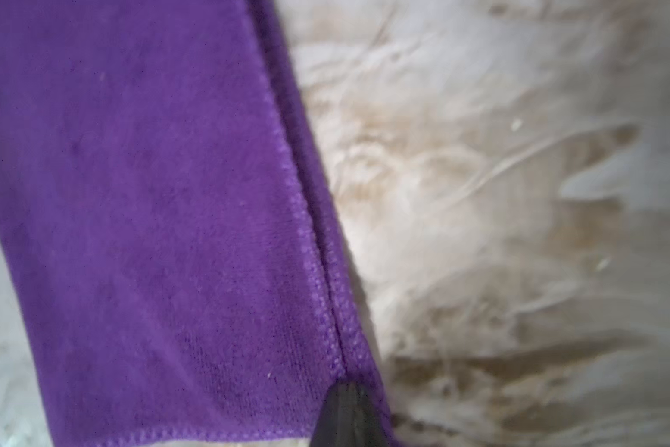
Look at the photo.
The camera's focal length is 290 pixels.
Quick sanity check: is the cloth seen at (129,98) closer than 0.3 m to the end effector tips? Yes.
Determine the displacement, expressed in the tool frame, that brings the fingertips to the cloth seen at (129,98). 0.077 m to the left, 0.082 m up, 0.045 m forward.
